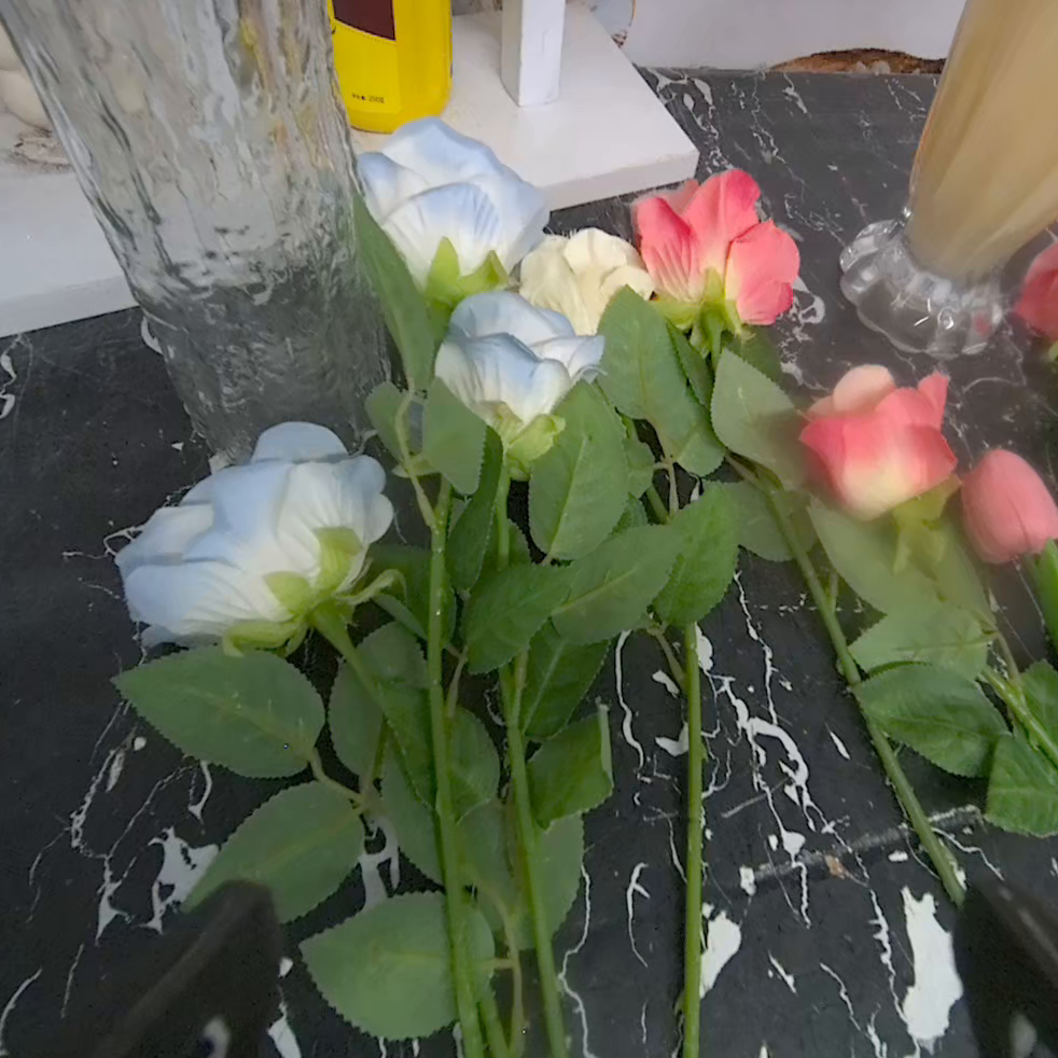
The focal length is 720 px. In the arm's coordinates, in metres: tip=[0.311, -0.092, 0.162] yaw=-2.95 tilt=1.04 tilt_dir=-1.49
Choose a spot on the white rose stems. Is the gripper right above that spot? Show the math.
White rose stems: at (507, 888)
Where the gripper would land: (536, 965)
Gap right in the image ≈ -0.011 m
Gap up in the image ≈ 0.019 m
Image right, in the arm's axes = (cos(yaw), sin(yaw)) = (cos(-2.95), sin(-2.95)) = (-0.982, -0.190)
Image up, in the arm's axes = (-sin(yaw), cos(yaw)) = (0.190, -0.982)
Move = gap right * image right + gap up * image up = -0.011 * (-0.982, -0.190) + 0.019 * (0.190, -0.982) = (0.014, -0.017) m
Goal = tip + move = (0.311, -0.092) + (0.014, -0.017) = (0.325, -0.109) m
Length of the move = sqrt(0.014^2 + (-0.017)^2) = 0.022 m
Lined up (within 0.02 m)? 0.022 >= 0.02, so no
